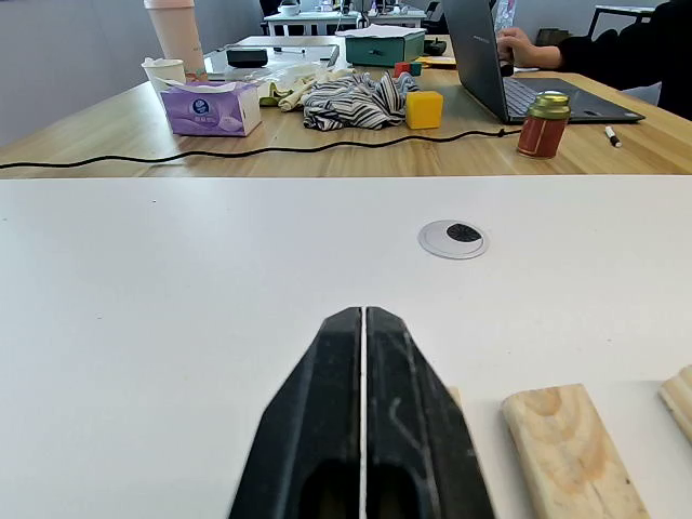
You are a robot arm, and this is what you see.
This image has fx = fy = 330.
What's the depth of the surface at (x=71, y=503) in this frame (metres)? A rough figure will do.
0.15m
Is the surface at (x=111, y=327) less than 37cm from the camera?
yes
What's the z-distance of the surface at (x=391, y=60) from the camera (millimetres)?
941mm
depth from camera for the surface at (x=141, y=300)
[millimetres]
247mm
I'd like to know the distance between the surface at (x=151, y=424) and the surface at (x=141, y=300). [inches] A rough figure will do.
4in
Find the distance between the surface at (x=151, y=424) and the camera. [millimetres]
178mm
